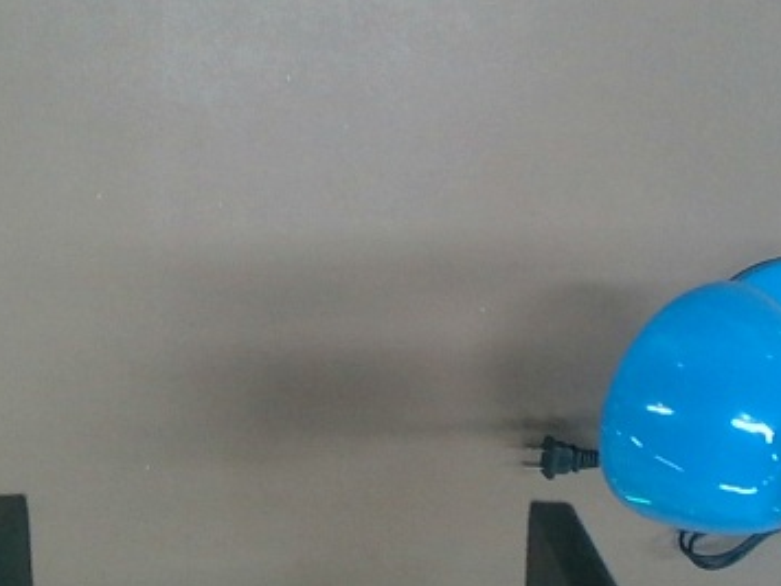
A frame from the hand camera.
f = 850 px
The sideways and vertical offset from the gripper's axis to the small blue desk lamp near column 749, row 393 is 6.9 inches to the right and 1.3 inches down.
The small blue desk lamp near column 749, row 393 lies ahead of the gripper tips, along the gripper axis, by 6.8 inches.
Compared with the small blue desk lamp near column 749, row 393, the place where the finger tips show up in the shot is lower.
